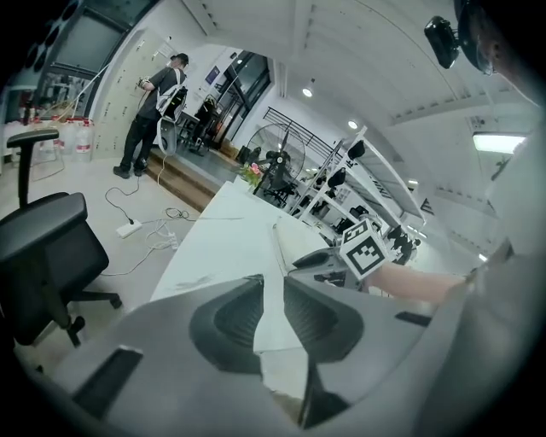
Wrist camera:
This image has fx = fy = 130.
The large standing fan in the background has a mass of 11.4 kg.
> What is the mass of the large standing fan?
11.4 kg
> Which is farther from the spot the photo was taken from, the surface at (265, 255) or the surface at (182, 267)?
surface at (265, 255)
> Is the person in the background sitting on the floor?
No, the person is standing.
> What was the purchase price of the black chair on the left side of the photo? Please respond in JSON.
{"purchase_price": null, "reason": "The price of the chair cannot be determined from the photo."}
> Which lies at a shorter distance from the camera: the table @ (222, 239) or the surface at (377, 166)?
table @ (222, 239)
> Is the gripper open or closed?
It cannot be told with certainty.
